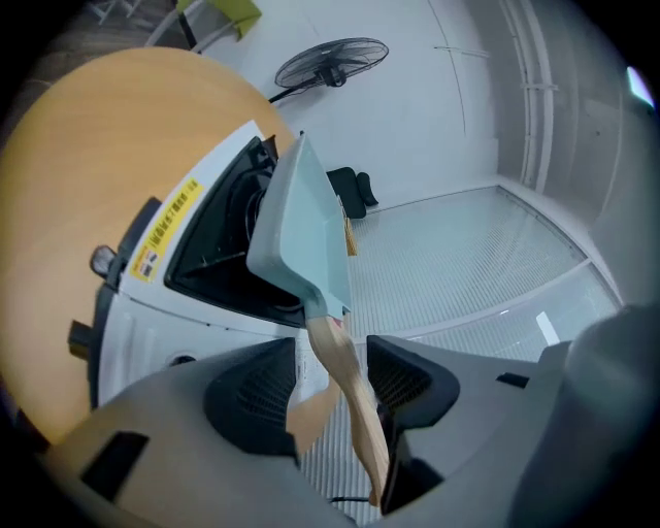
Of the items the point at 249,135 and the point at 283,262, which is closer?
the point at 283,262

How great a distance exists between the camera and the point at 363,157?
3.878 ft

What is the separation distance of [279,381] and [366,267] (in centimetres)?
89.4

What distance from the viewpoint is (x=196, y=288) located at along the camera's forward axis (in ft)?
0.260

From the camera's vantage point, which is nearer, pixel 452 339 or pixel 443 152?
pixel 452 339

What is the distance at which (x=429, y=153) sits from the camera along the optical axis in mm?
1047

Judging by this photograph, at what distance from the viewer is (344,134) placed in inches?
42.28

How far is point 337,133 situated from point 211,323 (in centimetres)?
149.0

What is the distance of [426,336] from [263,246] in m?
0.694

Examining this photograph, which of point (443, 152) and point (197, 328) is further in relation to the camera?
point (443, 152)

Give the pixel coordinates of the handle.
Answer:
[345, 376]

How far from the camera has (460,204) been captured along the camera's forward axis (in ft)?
3.264

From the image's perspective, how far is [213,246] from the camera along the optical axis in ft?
0.320

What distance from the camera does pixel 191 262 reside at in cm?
7.9

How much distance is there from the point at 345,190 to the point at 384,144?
0.516 m

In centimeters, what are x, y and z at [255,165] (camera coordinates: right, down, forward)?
(-9.0, -11.5, 15.7)

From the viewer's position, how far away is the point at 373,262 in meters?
0.941

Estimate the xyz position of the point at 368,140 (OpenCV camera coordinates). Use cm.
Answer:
(31.4, -101.3, 108.7)
